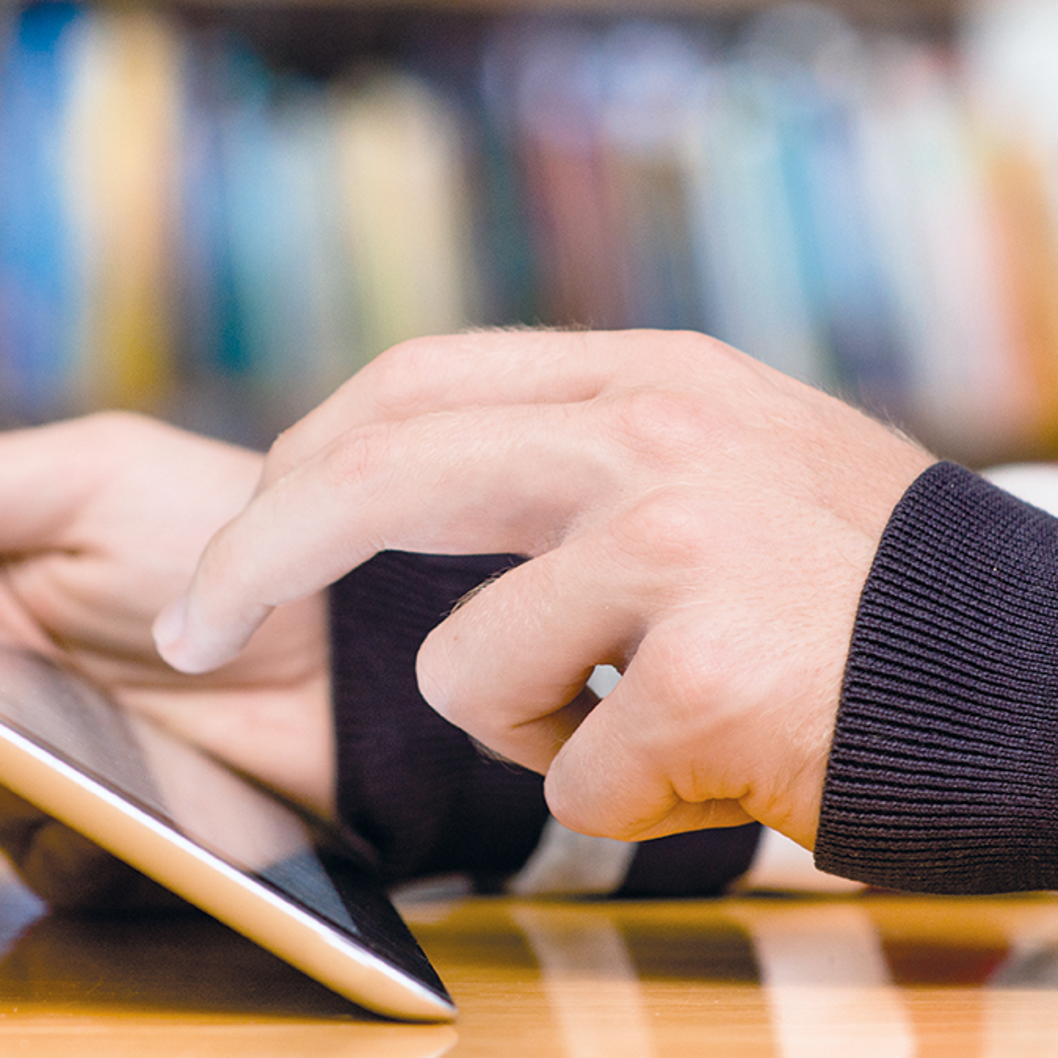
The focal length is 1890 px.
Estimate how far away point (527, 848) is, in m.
0.565
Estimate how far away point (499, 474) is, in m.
0.430
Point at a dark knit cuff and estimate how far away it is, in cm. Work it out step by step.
Position in the image: (1008, 701)
Endpoints: (978, 889), (1043, 513)
Size in the image = √((1043 - 978)² + (889 - 513)²) = 382 px
Real size ≈ 8.3 cm
Distance from the camera = focal length · real size / size in the image = 1890 · 8.3 / 382 = 41.1 cm
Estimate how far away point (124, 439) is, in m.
0.586
